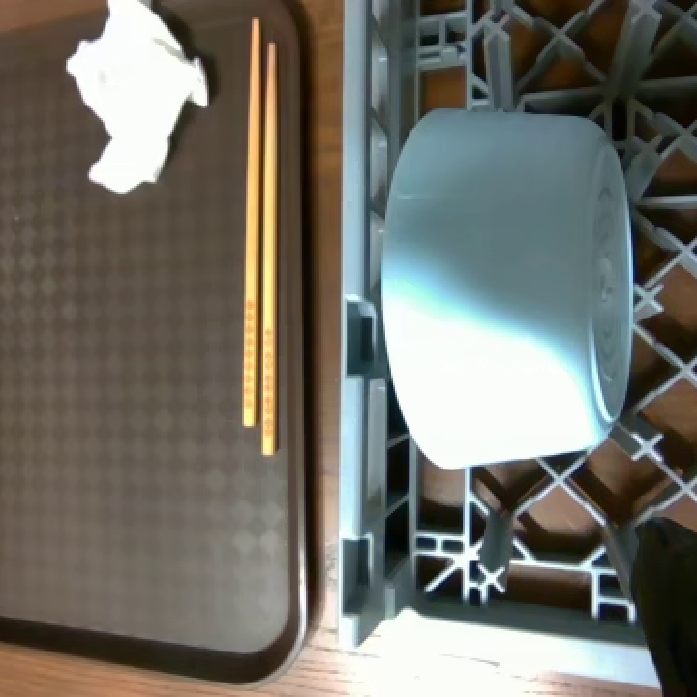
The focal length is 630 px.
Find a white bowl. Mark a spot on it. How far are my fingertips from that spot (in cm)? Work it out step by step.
Where the fingertips would meet: at (312, 576), depth: about 9.5 cm
White bowl: at (506, 235), depth: about 15.6 cm
Ahead = object depth - fingertip depth = 15.6 - 9.5 = 6.1 cm
Right of the fingertips: about 4.8 cm
Down from the fingertips: about -6.2 cm
Straight-line distance = sqrt(ahead^2 + right^2 + down^2) = sqrt(6.1^2 + 4.8^2 + (-6.2)^2) = 9.9 cm
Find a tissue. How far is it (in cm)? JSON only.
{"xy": [136, 76], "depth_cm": 37.9}
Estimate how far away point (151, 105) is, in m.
0.380
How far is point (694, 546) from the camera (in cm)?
7.3
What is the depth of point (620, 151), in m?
0.300
